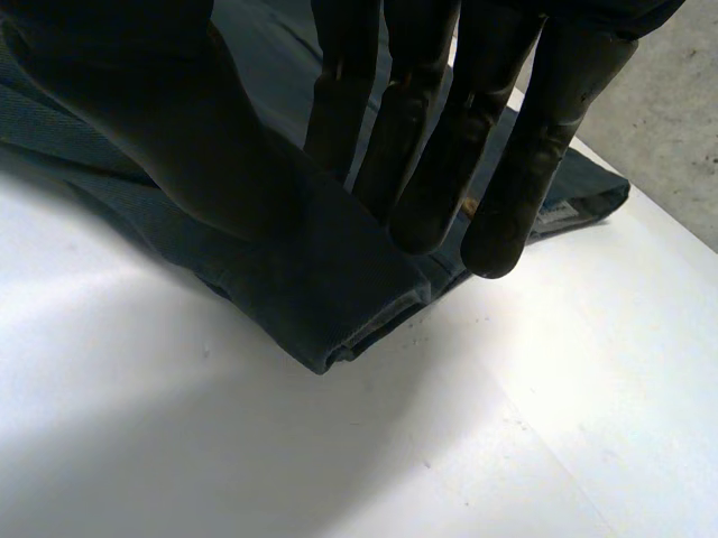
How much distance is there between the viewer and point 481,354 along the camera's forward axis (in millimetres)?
184

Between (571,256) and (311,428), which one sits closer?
(311,428)

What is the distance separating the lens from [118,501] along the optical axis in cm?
10.3

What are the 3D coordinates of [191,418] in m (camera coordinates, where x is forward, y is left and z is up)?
(0.119, 0.044, -0.042)

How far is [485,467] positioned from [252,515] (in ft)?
0.258

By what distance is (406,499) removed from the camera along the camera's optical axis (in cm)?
12.9

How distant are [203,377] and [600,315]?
0.739 feet

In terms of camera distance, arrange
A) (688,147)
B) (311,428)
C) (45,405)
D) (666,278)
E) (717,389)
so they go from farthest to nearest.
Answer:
(688,147) > (666,278) > (717,389) > (311,428) > (45,405)

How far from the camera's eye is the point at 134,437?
0.112 m

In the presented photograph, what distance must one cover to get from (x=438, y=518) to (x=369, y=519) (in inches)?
0.88

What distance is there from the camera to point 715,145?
1.759 ft

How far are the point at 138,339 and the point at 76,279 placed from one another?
2.7 centimetres

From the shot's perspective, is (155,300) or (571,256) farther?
(571,256)

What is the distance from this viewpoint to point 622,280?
12.22 inches

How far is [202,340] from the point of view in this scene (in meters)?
0.134

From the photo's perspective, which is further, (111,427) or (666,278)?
(666,278)

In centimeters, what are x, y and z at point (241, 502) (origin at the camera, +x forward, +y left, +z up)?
(11.2, 2.9, -6.1)

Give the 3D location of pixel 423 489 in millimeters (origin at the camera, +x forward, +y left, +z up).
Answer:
(133, -21, -68)

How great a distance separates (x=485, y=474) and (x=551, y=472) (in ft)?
0.103

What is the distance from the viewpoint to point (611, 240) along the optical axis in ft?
1.202

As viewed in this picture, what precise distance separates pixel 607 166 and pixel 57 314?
0.666 metres

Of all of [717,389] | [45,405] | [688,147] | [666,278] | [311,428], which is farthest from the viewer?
[688,147]

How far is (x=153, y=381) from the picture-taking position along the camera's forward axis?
121 millimetres
